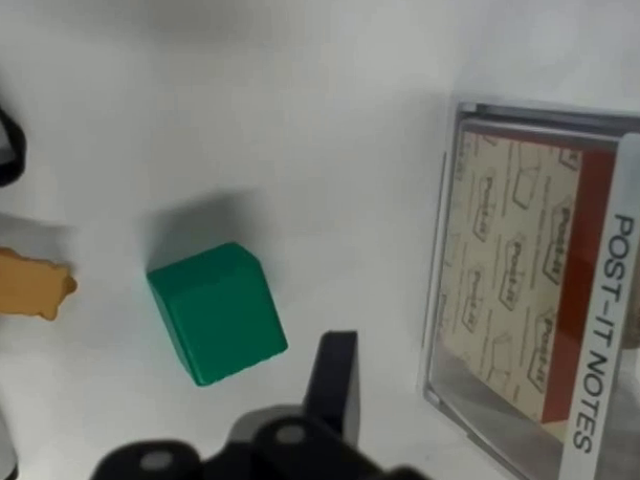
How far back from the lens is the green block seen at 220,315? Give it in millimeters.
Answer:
About 230 millimeters
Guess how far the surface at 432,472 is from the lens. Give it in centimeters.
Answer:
About 30.8 centimeters
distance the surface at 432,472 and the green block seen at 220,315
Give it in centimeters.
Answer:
About 13.0 centimeters
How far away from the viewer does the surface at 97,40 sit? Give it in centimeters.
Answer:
About 22.7 centimeters
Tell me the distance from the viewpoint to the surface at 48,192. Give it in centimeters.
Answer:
About 23.2 centimeters
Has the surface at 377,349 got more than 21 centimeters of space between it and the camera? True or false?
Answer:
True
